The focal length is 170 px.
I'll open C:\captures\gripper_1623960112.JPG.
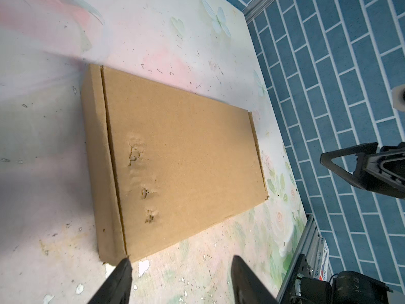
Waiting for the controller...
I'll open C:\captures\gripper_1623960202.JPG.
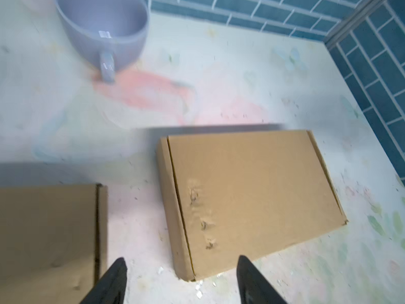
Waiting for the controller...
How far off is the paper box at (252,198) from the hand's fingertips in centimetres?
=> 17.6
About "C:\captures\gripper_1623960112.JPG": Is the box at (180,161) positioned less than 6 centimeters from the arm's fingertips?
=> Nope
